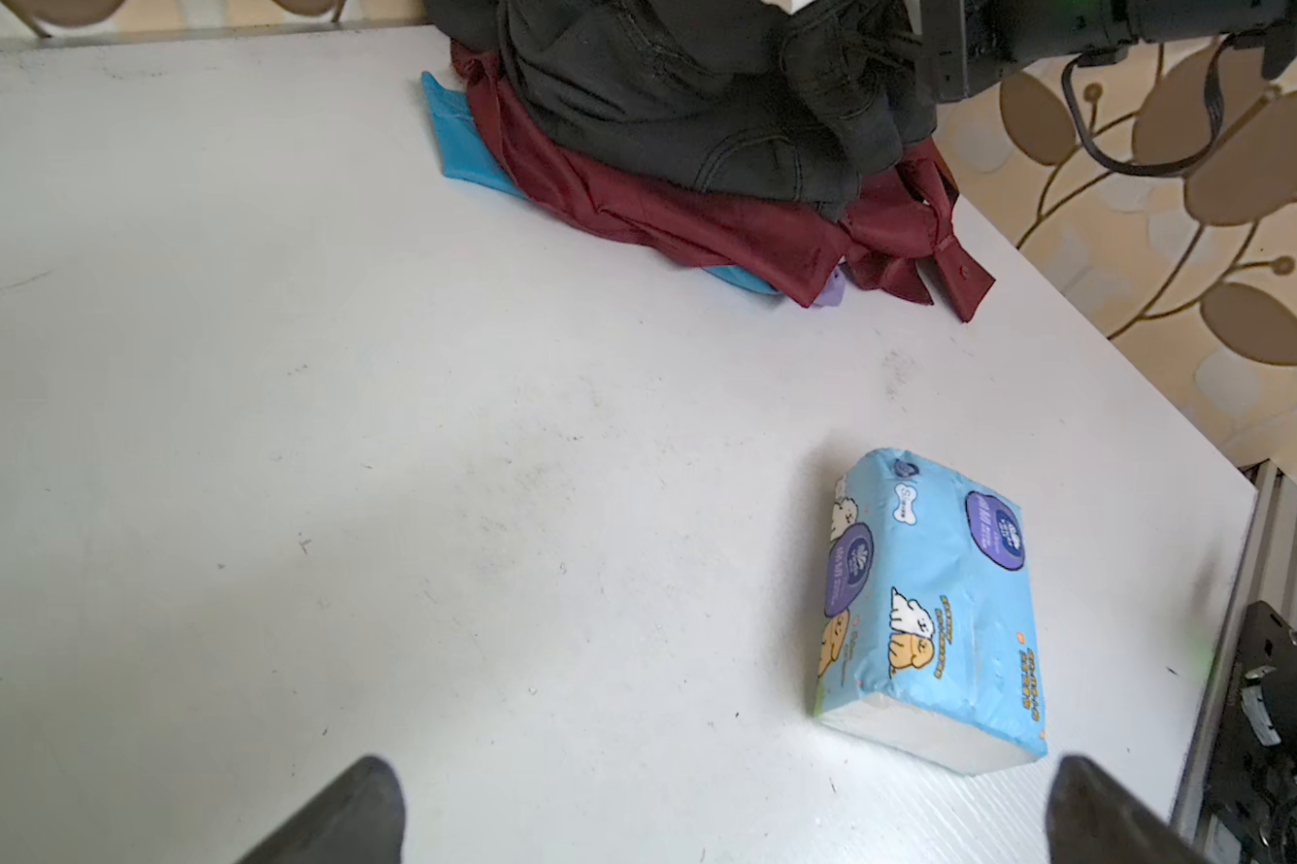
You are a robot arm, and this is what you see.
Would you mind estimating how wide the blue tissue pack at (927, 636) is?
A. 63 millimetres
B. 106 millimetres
B. 106 millimetres
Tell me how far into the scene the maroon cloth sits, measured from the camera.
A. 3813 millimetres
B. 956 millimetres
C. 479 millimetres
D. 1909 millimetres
C. 479 millimetres
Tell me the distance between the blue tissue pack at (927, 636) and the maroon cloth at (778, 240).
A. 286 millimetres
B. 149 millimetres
A. 286 millimetres
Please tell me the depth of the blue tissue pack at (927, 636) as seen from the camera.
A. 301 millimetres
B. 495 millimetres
A. 301 millimetres
